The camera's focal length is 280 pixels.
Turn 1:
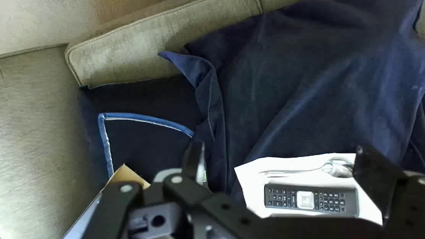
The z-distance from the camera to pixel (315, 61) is 53.3 cm.
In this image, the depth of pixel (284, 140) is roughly 57.4 cm.
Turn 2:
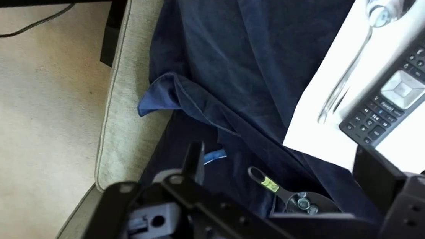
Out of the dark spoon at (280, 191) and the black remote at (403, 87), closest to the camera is the black remote.
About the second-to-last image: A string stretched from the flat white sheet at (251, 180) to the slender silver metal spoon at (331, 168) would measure 17.6 cm.
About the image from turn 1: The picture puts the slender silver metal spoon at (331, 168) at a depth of 53.0 cm.
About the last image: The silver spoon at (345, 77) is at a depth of 33.2 cm.
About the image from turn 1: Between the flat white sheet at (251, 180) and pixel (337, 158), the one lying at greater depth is the flat white sheet at (251, 180).
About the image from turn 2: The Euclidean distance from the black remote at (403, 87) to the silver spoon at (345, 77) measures 6.1 cm.
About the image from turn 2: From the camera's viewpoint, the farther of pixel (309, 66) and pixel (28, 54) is pixel (28, 54).
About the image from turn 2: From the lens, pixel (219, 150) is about 51.9 cm away.
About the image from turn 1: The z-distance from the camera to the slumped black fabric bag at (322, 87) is 51.8 cm.
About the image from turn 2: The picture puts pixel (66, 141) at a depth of 143.1 cm.
